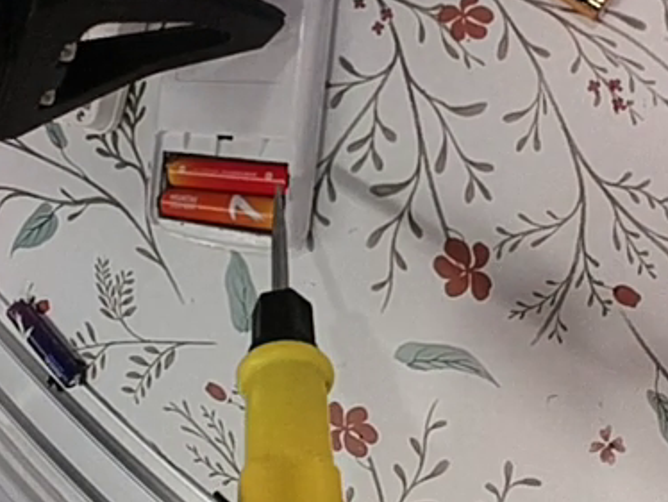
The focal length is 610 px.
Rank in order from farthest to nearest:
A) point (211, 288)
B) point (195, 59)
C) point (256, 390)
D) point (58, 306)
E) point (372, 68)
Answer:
point (58, 306) → point (211, 288) → point (372, 68) → point (195, 59) → point (256, 390)

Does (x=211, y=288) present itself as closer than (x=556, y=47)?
No

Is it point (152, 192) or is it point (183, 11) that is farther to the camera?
point (152, 192)

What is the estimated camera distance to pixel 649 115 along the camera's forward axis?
15.3cm

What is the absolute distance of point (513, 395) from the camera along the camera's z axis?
17.2cm

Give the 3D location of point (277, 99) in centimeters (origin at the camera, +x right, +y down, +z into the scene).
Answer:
(-1.6, -4.4, 17.3)

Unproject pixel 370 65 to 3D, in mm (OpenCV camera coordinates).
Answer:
(12, -56, 179)

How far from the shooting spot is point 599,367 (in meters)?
0.163

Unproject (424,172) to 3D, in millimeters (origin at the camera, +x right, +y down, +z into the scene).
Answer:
(26, -23, 177)

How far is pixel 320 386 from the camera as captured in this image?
10.7 cm

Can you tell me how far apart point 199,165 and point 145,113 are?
41mm

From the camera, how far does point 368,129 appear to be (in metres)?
0.181

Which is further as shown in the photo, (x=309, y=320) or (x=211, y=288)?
(x=211, y=288)

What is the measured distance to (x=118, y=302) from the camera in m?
0.218

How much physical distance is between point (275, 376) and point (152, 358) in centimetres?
12.3

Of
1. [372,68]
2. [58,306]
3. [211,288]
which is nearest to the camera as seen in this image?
[372,68]

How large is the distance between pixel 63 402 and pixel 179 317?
0.075m

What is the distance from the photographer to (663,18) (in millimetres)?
149

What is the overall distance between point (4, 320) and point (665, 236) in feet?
0.839

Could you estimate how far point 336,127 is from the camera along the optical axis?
0.184 m

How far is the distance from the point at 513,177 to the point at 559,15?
0.050m

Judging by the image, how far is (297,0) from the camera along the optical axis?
0.552 ft

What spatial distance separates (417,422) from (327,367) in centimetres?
8.1
